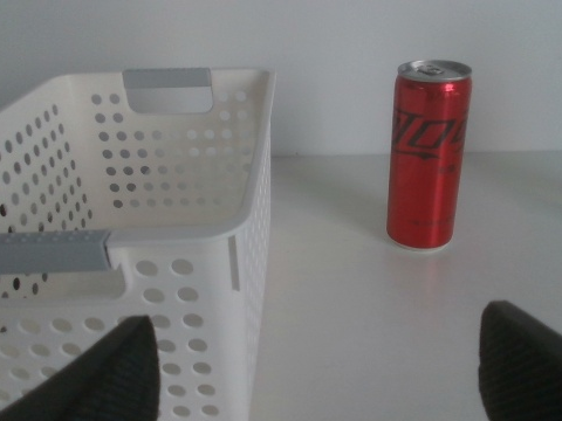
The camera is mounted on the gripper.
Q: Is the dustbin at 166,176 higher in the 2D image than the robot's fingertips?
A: Yes.
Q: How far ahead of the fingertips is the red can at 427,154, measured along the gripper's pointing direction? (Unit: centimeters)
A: 29 cm in the pointing direction.
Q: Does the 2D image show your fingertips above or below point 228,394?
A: In the 2D image, the fingertips are above point 228,394.
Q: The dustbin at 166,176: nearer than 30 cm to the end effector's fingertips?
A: no
